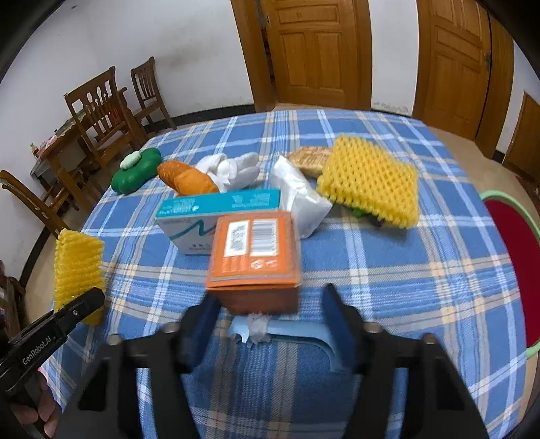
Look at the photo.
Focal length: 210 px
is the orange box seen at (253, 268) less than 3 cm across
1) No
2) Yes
1
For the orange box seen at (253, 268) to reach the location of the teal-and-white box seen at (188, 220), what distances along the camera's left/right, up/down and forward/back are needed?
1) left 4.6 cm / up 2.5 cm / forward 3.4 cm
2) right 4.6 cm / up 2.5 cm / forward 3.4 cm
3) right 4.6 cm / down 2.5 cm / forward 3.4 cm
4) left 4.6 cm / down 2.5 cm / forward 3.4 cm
1
